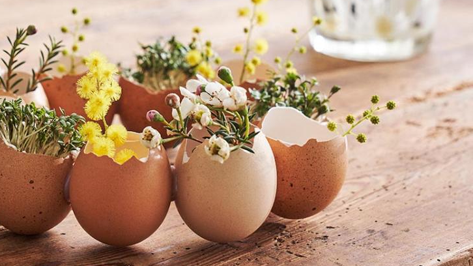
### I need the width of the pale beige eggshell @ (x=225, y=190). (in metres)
About 0.045 m across.

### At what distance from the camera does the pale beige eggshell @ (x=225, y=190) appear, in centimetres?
The pale beige eggshell @ (x=225, y=190) sits about 58.9 cm away.

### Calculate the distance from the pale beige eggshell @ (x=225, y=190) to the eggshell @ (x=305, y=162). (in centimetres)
Straight line: 4.9 cm.

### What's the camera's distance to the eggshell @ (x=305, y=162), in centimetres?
Looks like 61.8 cm.

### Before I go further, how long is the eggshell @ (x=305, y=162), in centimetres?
I'd put the eggshell @ (x=305, y=162) at 5.0 cm.

